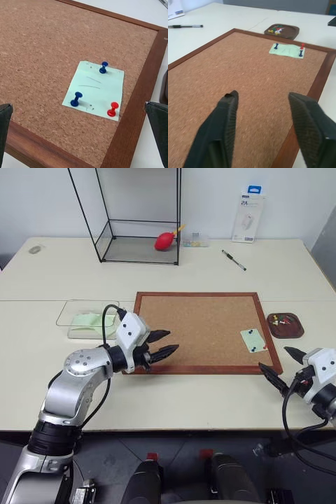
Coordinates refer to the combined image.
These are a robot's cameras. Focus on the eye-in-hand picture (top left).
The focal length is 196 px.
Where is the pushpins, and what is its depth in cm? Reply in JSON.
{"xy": [104, 67], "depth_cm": 20.3}
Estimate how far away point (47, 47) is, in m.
0.236
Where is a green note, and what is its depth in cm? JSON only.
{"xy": [95, 87], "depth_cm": 18.9}
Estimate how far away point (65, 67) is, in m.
0.210
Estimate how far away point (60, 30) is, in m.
0.270
